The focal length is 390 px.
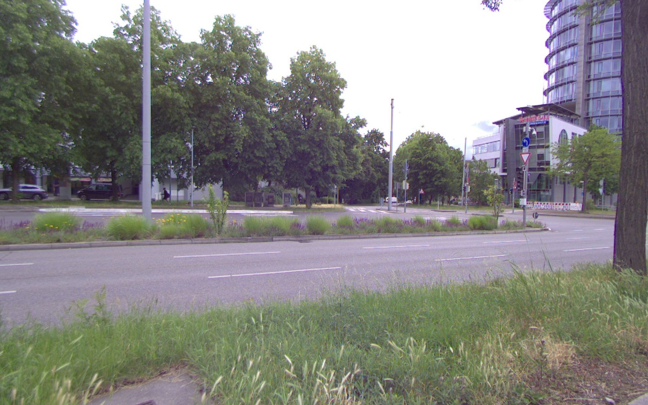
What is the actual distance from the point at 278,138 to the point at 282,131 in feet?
2.16

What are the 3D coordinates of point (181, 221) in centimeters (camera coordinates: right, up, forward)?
(-506, -65, 1370)

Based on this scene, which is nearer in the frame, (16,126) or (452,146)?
(16,126)

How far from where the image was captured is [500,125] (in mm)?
72198

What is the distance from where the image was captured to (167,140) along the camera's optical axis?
91.7 ft

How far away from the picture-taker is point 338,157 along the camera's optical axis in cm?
3592

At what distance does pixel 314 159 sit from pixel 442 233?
660 inches

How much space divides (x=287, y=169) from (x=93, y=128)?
1598 cm

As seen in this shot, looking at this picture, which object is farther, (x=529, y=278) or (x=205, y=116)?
(x=205, y=116)

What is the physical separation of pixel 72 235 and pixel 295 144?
23.4m

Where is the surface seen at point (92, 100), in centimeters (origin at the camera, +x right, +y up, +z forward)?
(-1643, 693, 2709)

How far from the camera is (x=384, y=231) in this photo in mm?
17555

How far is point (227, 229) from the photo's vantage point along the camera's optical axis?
14.2 metres

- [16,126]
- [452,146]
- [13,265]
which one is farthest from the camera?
[452,146]

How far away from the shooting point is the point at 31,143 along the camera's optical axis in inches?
929

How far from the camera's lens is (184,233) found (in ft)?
43.9

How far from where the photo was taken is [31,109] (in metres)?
23.6

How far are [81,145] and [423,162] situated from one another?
4900 cm

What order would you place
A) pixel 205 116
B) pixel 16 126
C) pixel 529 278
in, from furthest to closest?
pixel 205 116 > pixel 16 126 > pixel 529 278

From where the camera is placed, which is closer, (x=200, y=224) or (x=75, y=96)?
(x=200, y=224)

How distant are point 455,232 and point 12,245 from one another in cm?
1767

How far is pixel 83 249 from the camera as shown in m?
10.4

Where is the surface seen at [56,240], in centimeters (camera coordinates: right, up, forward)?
(-787, -109, 1119)
